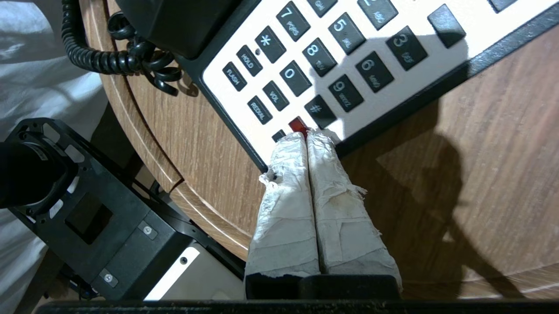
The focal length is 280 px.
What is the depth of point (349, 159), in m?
0.179
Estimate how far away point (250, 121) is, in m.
0.155
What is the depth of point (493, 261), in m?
0.167
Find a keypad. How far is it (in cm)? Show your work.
Location: (319, 57)
Endpoints: (309, 44), (329, 71)
Span in pixels = √((329 − 309)² + (71 − 44)²) = 34 px
Physical span ≈ 1.5 cm
Depth = focal length × physical span / span in pixels = 280 × 1.5 / 34 = 12.4 cm
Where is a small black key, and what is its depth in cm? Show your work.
Location: (404, 45)
Endpoints: (396, 33), (417, 63)
Span in pixels = √((417 − 396)² + (63 − 33)²) = 37 px
Physical span ≈ 1.5 cm
Depth = focal length × physical span / span in pixels = 280 × 1.5 / 37 = 11.4 cm
